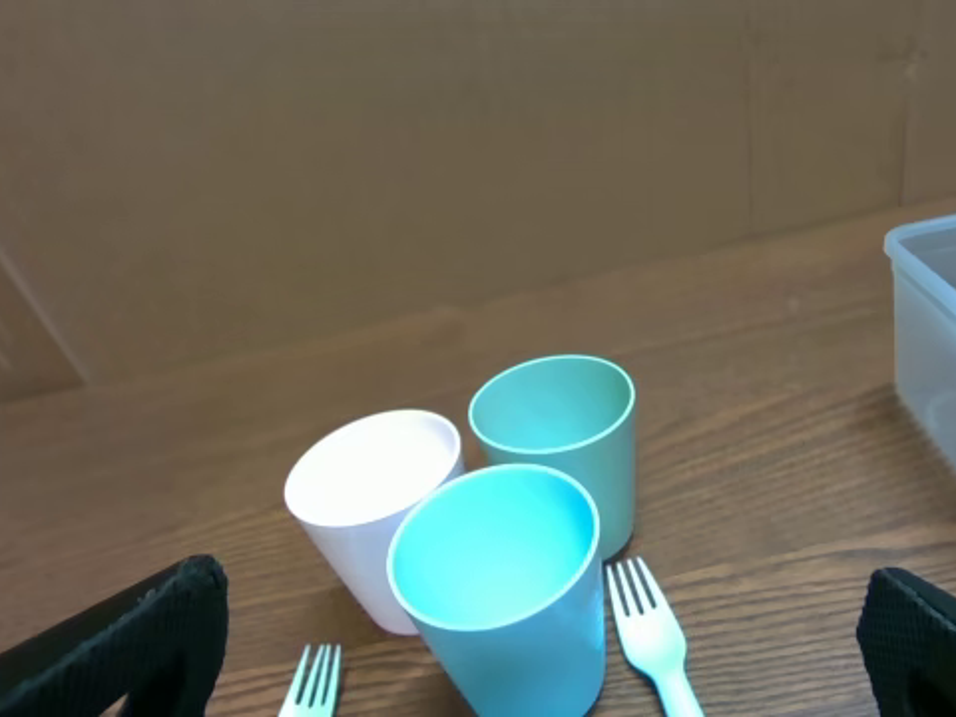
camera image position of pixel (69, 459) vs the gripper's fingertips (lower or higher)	higher
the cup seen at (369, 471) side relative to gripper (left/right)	left
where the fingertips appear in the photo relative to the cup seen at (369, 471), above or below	below
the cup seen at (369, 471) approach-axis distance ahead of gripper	0.177 m
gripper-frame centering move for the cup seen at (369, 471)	left 0.084 m, down 0.107 m
